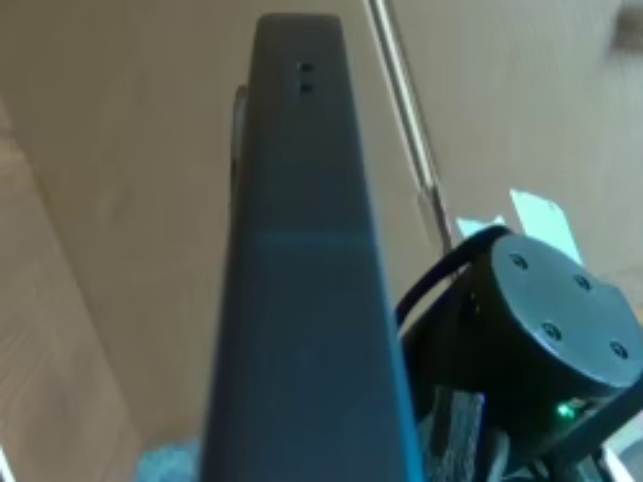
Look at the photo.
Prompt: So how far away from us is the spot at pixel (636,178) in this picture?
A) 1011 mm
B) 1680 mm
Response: A)

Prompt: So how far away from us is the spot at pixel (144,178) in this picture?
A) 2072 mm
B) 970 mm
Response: B)

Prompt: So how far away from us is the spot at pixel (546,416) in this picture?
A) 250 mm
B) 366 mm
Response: A)

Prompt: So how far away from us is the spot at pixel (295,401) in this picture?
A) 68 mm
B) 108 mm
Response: A)

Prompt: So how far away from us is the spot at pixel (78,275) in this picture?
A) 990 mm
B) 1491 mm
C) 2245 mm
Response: A)

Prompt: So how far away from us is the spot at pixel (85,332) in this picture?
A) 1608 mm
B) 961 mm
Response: B)

